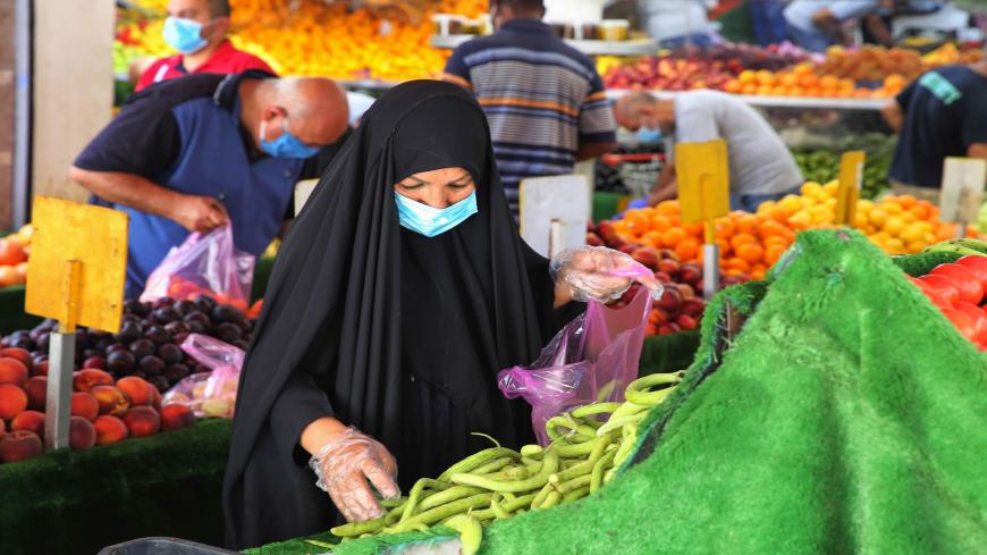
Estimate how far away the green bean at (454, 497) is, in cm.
176.0
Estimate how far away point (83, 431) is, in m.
2.883
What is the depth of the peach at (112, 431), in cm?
297.1
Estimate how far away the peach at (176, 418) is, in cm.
314.5
